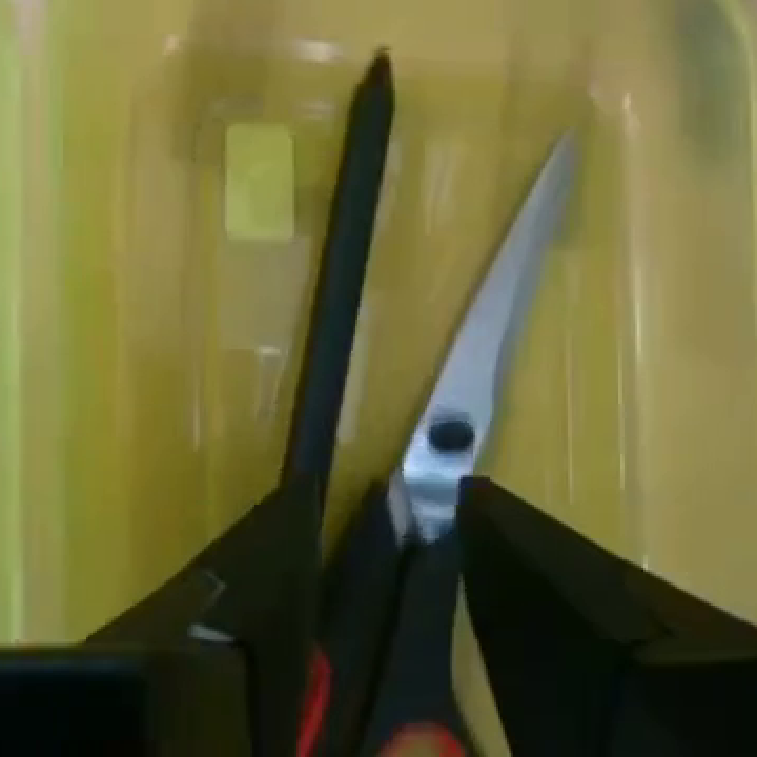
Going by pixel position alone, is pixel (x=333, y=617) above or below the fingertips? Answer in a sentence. Pixel (x=333, y=617) appears below the fingertips in the image.
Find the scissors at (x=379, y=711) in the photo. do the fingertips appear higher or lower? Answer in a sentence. In the photo, the fingertips appear higher than the scissors at (x=379, y=711).
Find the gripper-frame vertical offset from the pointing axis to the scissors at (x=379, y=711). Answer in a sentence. The up/down move of the end effector in its own frame that lines it up with the scissors at (x=379, y=711) is 5.3 cm down.
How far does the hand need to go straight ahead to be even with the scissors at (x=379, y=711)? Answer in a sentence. Measured along the approach axis, the fingertips are short of the scissors at (x=379, y=711) by 1.0 cm.
